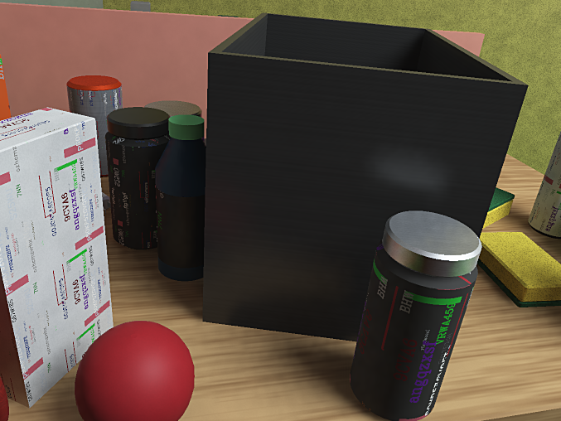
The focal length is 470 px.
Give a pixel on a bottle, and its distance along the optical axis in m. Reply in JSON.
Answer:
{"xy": [181, 200], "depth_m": 0.406}

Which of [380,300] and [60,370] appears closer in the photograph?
[380,300]

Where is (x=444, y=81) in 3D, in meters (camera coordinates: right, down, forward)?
(0.102, -0.080, 0.294)

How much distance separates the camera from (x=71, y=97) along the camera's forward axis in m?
0.578

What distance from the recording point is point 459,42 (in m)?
0.919

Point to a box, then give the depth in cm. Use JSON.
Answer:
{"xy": [29, 243], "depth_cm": 27.5}

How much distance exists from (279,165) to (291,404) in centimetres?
16.7

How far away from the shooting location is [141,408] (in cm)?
26.3

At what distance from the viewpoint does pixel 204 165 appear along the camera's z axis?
0.406 meters

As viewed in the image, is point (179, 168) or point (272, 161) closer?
point (272, 161)

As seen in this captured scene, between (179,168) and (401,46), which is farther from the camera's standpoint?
(401,46)

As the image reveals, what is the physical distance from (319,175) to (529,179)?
1.859ft

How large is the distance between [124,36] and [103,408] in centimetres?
66.7

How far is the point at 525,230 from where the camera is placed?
23.64 inches

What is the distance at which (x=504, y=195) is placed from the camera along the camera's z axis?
0.617m

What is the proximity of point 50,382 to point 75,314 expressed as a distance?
47 millimetres

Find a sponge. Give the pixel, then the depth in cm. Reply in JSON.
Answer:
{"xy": [527, 271], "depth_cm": 46.8}

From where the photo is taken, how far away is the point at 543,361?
0.396 metres

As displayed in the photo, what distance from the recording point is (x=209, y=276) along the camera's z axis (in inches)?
14.87

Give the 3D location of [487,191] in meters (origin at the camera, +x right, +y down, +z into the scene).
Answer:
(0.142, -0.013, 0.326)
